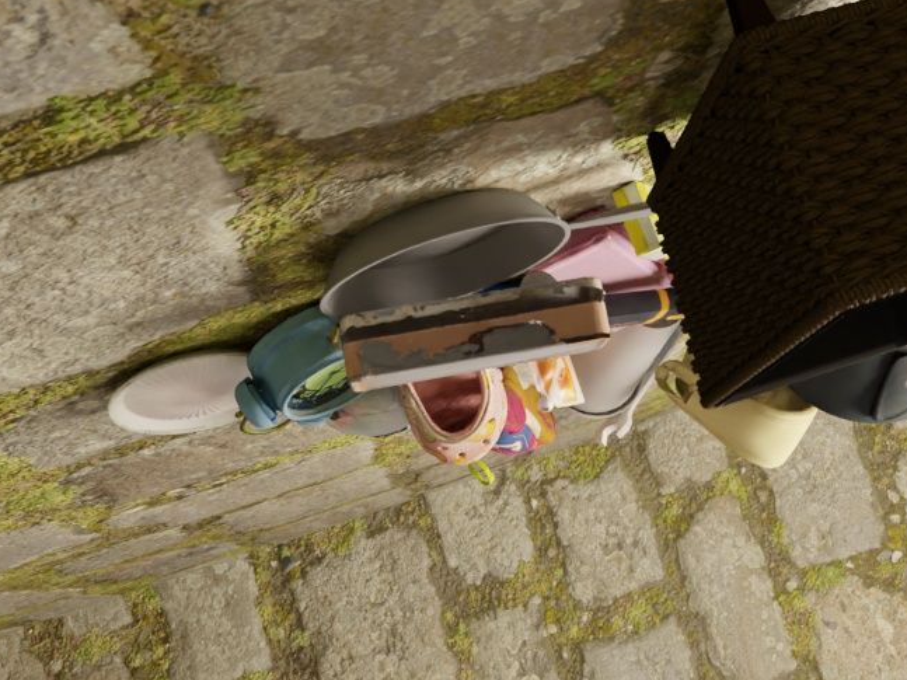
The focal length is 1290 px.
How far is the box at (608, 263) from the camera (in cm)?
120.9
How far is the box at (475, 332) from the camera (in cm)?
104.9
